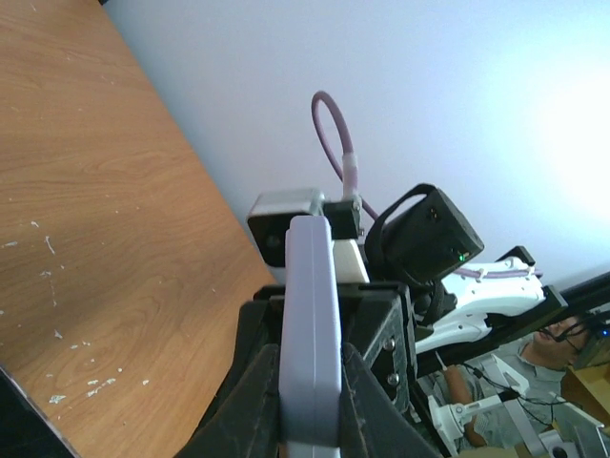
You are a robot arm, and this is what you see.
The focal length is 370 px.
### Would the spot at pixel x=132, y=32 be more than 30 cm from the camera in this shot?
Yes

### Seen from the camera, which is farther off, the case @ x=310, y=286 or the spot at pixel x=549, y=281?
The spot at pixel x=549, y=281

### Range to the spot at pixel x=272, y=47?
72.5 cm

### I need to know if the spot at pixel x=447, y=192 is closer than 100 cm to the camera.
Yes

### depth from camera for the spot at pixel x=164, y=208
56.5 cm

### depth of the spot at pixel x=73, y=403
30.6 cm

